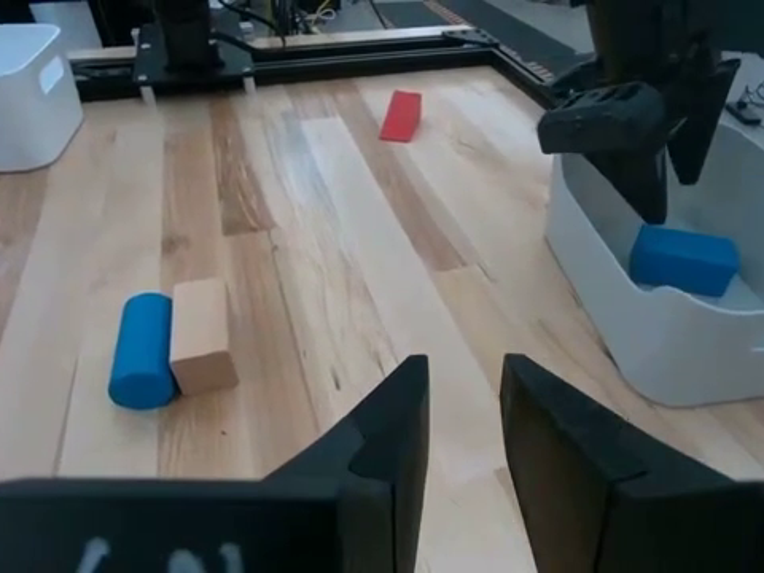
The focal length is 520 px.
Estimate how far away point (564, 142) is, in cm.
27.1
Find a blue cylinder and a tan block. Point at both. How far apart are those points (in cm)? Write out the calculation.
Blue cylinder: at (140, 350), depth ≈ 26.4 cm
Tan block: at (201, 333), depth ≈ 27.3 cm
Offset across the image ≈ 2.9 cm
Depth offset = 27.3 − 26.4 = 0.9 cm
Straight-line distance = √(offset across the image² + depth offset²) = √(2.9² + 0.9²) = 3.0 cm
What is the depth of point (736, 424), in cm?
27.8
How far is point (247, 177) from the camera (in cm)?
44.9
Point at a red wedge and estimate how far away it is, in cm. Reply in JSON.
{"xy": [401, 116], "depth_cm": 52.0}
